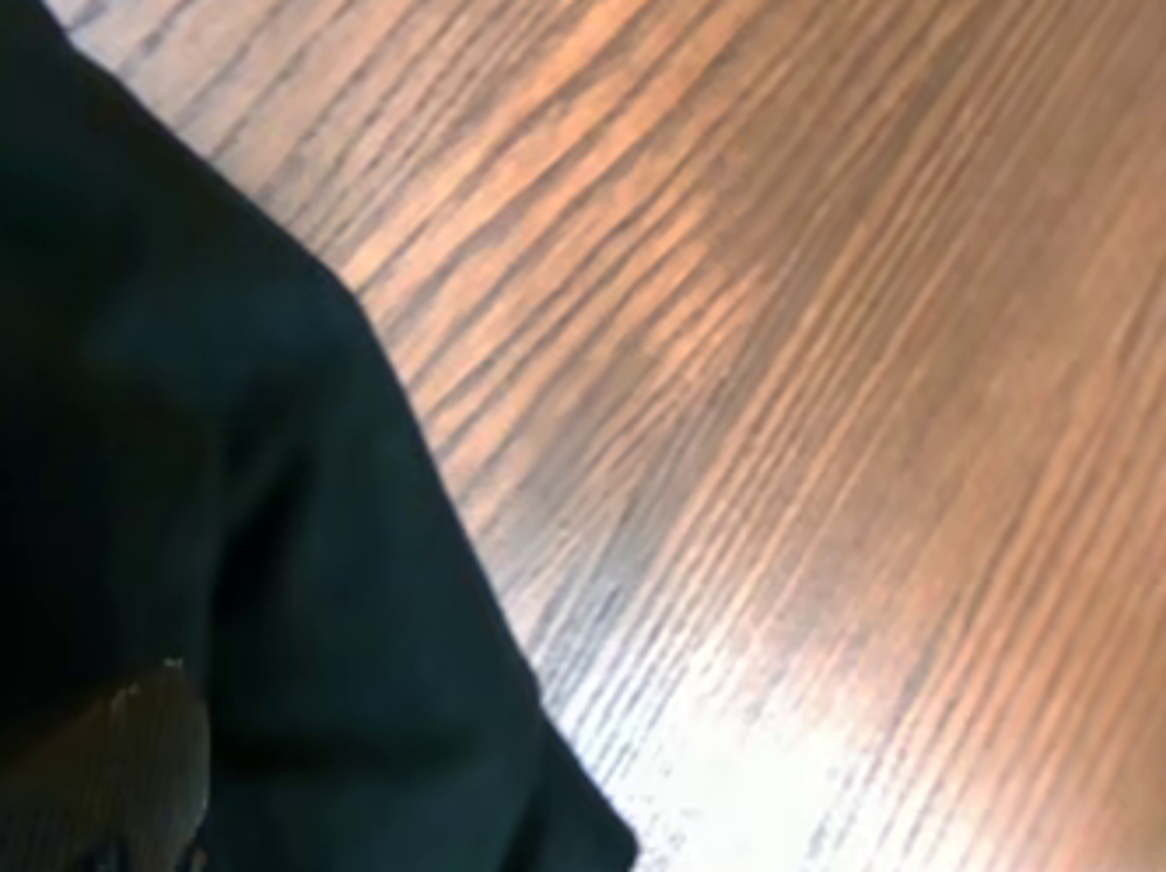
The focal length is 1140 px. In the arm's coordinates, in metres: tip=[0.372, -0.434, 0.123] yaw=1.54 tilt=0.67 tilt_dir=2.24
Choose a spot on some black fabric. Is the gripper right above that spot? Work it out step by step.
Black fabric: pixel (26, 436)
Where the gripper would land: (387, 484)
Offset right in the image ≈ -0.053 m
Offset up in the image ≈ 0.012 m
Image right, in the arm's axes = (cos(yaw), sin(yaw)) = (cos(1.54), sin(1.54)) = (0.031, 1.000)
Image up, in the arm's axes = (-sin(yaw), cos(yaw)) = (-1.000, 0.031)
Move = offset right * image right + offset up * image up = -0.053 * (0.031, 1.000) + 0.012 * (-1.000, 0.031) = (-0.014, -0.053) m
Goal = tip + move = (0.372, -0.434) + (-0.014, -0.053) = (0.358, -0.487) m
Distance to move = sqrt((-0.014)^2 + (-0.053)^2) = 0.055 m
Lined up (within 0.02 m)? 0.055 >= 0.02, so no
